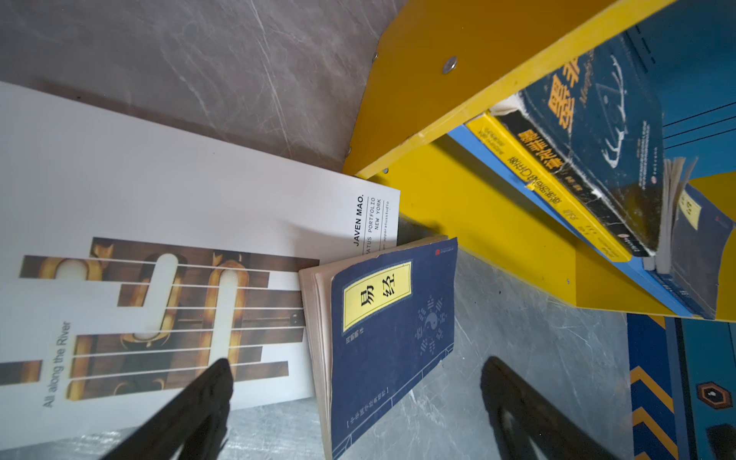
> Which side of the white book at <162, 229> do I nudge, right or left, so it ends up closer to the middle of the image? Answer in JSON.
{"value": "left"}
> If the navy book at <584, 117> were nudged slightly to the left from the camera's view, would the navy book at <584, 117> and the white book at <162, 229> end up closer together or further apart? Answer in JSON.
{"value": "closer together"}
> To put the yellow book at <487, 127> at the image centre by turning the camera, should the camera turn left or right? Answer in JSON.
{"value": "right"}
